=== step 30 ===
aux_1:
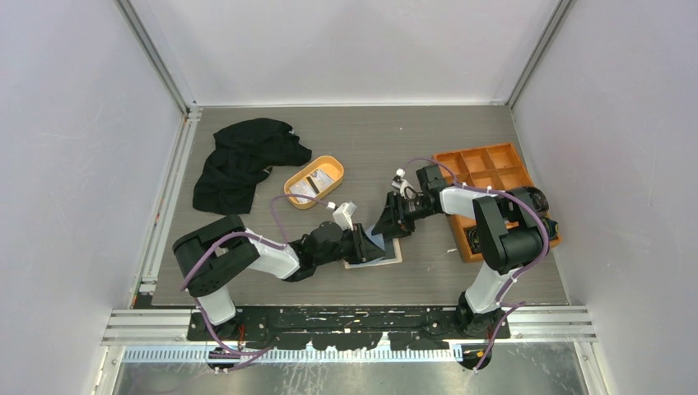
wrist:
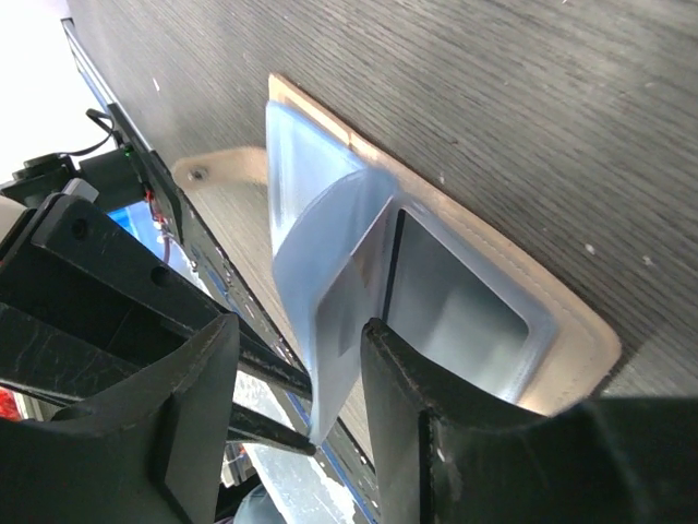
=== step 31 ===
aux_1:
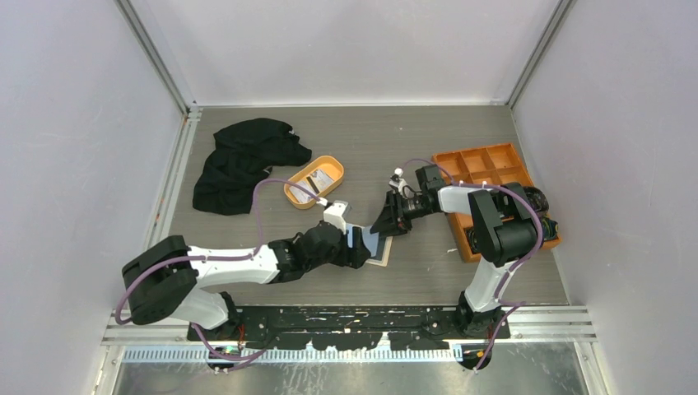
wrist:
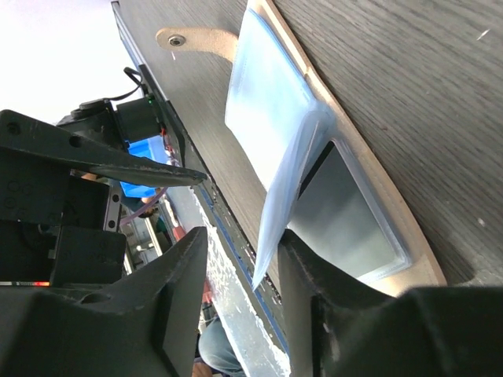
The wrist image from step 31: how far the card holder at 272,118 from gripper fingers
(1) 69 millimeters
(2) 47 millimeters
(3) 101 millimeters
(1) 69 millimeters
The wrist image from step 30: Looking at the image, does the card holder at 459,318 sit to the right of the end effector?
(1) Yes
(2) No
(1) Yes
